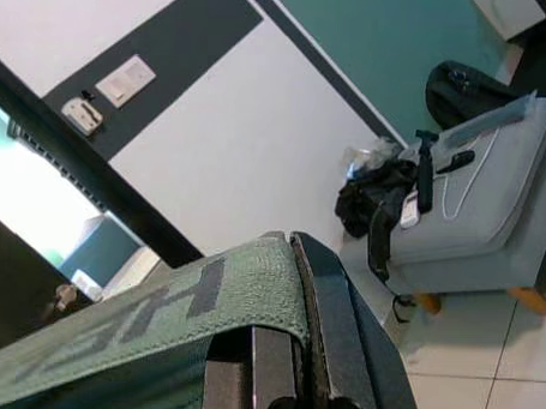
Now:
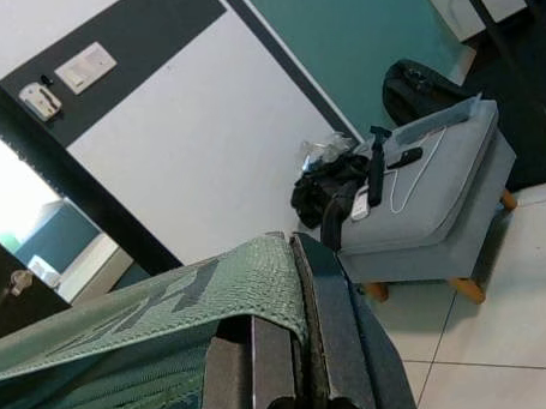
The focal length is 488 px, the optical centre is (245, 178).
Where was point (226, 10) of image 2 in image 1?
[262, 18]
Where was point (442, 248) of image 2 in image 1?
[501, 256]
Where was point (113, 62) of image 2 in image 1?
[152, 75]
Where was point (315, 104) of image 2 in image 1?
[356, 110]
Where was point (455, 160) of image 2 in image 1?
[511, 161]
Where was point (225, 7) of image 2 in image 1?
[261, 16]
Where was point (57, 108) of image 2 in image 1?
[98, 122]
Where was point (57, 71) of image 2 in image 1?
[97, 85]
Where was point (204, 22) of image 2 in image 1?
[241, 31]
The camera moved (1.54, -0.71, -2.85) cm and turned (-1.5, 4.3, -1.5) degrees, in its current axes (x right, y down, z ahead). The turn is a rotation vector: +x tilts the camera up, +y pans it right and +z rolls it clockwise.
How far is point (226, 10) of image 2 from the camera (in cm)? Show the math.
In image 1: (262, 18)
Lens distortion: small
With the camera's turn undone = (262, 18) rotated by (1.5, -4.3, 1.5) degrees = (230, 4)
Parallax in y = 4 - 10 = -6 px, too small to triangulate
Depth ≈ 155.0 cm
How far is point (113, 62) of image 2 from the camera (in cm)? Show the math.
In image 1: (152, 75)
Lens distortion: small
With the camera's turn undone = (152, 75) rotated by (1.5, -4.3, 1.5) degrees = (116, 57)
Parallax in y = 57 - 62 = -5 px, too small to triangulate
Depth ≈ 127.7 cm
